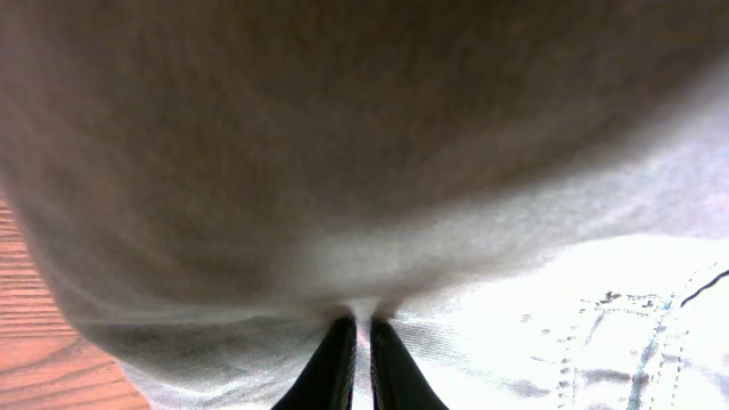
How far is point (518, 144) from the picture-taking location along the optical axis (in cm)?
7.5

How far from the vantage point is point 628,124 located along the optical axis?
76 mm

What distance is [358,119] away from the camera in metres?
0.068

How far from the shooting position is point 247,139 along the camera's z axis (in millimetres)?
67

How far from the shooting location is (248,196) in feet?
0.245

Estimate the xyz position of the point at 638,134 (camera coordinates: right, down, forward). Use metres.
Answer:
(0.058, -0.015, 0.078)

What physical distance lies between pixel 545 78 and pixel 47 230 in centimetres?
10.4

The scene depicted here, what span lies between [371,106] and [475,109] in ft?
0.065

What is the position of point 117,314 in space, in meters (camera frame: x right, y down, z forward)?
(-0.064, 0.028, 0.095)

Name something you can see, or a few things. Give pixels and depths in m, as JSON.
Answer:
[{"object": "grey cloth", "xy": [478, 285], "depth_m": 0.098}]

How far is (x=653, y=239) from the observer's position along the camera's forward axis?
9.5cm

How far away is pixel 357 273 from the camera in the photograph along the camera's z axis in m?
0.093

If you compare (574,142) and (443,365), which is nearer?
(574,142)

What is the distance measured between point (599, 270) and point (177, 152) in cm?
10.6

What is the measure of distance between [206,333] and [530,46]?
103mm

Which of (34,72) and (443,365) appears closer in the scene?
(34,72)

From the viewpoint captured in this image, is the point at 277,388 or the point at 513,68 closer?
the point at 513,68

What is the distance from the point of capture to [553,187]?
83 millimetres
